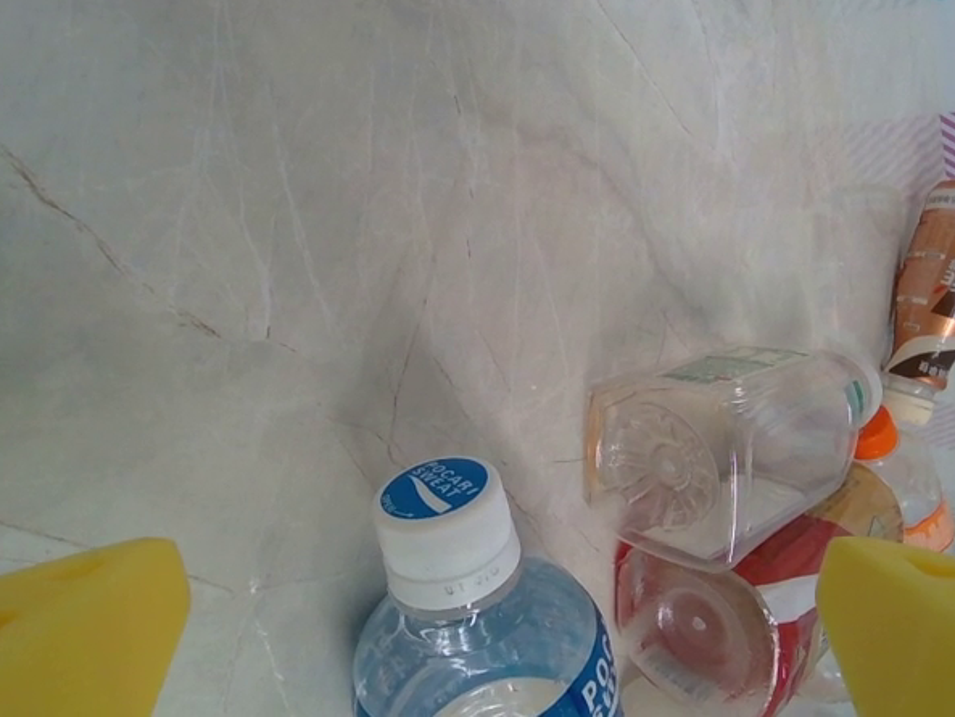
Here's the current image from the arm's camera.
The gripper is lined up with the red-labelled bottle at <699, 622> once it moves 7 centimeters to the right and 12 centimeters down.
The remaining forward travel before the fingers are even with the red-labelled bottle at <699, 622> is 9 centimeters.
